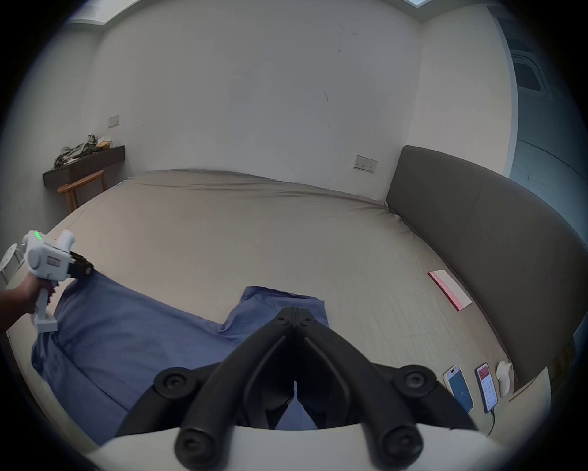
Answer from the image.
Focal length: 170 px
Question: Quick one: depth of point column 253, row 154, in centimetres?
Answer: It's about 108.6 cm away.

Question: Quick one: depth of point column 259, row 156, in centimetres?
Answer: It's about 109.6 cm away.

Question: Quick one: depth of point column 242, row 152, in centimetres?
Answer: It's about 107.3 cm away.

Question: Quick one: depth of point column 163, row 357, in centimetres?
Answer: It's about 19.5 cm away.

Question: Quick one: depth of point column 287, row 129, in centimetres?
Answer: It's about 100.8 cm away.

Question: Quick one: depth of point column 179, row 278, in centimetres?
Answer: It's about 35.2 cm away.

